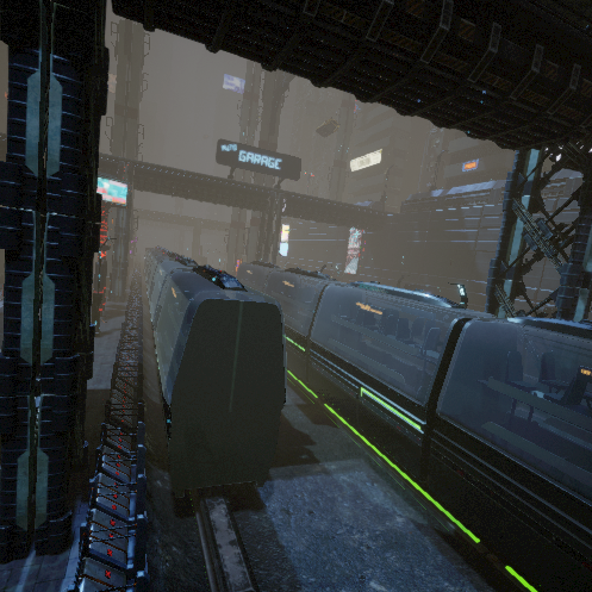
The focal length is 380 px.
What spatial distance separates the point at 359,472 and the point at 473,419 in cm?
438

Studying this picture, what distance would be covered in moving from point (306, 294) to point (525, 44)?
13702 mm

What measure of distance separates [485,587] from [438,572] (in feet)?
3.37

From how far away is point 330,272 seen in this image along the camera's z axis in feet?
164

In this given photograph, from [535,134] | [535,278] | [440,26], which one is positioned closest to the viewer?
[440,26]

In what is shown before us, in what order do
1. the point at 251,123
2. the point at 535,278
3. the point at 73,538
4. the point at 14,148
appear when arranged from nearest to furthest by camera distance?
1. the point at 14,148
2. the point at 73,538
3. the point at 535,278
4. the point at 251,123

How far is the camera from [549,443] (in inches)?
385

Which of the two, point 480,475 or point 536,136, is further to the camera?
point 536,136

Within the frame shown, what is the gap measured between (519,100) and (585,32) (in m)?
1.87

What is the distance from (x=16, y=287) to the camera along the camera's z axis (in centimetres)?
607

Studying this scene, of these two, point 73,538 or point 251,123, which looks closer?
point 73,538

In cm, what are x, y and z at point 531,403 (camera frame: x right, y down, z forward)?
(503, 229, 796)

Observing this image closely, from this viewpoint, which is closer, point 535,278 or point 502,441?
point 502,441

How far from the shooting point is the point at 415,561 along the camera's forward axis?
902 centimetres

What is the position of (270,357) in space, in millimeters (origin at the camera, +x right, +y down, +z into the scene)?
(-609, 1547, 9367)

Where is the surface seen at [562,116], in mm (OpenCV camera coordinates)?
(7011, -4697, 10149)

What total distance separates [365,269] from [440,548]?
125ft

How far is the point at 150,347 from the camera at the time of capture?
23.8 m

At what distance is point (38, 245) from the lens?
20.6 ft

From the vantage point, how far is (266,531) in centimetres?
945

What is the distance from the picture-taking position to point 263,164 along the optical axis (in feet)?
113

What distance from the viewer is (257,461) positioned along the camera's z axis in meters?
9.62

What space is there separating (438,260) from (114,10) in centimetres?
3208
